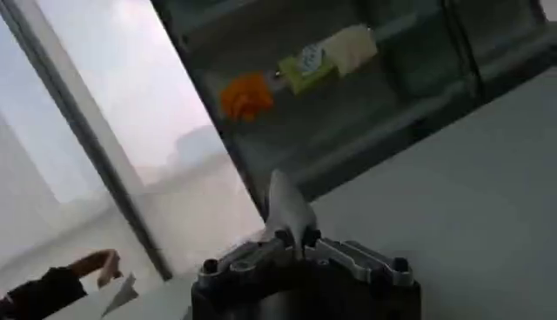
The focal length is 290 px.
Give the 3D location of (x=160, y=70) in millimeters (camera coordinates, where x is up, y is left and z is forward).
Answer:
(498, 638, 1535)

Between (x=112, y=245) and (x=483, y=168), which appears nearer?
(x=483, y=168)

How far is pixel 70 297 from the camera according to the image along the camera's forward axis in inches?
53.24

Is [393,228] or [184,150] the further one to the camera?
[184,150]

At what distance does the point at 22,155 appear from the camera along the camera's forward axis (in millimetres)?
1518

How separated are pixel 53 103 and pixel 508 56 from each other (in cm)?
222.2

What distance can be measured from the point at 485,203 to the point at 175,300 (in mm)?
467

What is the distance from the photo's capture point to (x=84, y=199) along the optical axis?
1585 mm

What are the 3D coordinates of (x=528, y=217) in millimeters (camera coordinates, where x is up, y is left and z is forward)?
(-52, -240, 275)

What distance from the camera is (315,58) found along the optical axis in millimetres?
1097

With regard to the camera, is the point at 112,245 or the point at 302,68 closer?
the point at 302,68

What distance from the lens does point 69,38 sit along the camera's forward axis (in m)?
1.481

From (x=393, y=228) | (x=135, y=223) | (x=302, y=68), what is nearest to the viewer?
(x=393, y=228)

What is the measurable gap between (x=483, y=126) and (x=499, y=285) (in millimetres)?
409

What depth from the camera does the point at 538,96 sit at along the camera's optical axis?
545mm

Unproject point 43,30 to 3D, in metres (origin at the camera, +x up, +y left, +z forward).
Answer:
(0.680, 1.210, 1.462)

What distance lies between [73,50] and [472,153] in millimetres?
1822

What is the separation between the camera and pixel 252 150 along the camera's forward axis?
1.452 meters

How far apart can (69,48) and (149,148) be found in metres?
0.647

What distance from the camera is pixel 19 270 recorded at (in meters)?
1.579

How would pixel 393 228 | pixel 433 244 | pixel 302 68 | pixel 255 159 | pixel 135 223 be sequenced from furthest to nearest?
pixel 135 223, pixel 255 159, pixel 302 68, pixel 393 228, pixel 433 244

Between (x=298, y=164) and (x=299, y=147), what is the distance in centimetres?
24.9

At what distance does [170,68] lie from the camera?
1536 millimetres
